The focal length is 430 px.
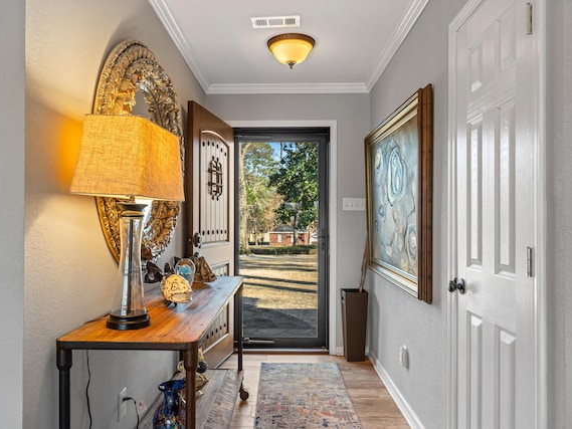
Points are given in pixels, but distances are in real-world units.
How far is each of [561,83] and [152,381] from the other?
2.34 metres

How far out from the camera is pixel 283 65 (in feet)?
11.3

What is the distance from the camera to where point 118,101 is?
6.01 feet

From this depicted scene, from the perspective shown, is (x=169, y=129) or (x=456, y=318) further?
(x=169, y=129)

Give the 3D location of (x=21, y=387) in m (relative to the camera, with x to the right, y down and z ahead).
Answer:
(-0.78, 0.51, 1.26)

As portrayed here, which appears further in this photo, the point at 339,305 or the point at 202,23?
the point at 339,305

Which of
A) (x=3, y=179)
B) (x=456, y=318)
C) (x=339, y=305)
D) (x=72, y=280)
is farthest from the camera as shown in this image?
(x=339, y=305)

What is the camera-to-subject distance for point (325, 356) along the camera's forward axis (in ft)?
12.9

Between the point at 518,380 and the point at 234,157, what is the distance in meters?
3.18

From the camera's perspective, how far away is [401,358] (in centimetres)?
281

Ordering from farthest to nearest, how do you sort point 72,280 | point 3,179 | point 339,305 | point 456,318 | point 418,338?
point 339,305
point 418,338
point 456,318
point 72,280
point 3,179

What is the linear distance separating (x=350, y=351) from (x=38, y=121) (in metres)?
3.14

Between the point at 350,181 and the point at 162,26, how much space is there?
2.10m

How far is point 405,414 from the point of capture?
2682 mm

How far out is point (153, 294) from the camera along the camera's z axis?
2190 millimetres

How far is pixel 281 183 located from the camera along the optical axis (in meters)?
4.19

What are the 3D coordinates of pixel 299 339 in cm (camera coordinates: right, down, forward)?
(13, 121, 415)

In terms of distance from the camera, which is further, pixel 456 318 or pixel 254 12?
pixel 254 12

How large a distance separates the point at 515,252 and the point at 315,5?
1.80 m

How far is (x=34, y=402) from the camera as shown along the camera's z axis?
132 centimetres

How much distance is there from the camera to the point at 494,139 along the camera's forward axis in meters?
1.58

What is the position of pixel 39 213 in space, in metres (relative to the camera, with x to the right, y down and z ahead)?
(-0.78, 0.00, 1.35)

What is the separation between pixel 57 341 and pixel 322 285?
9.84 ft
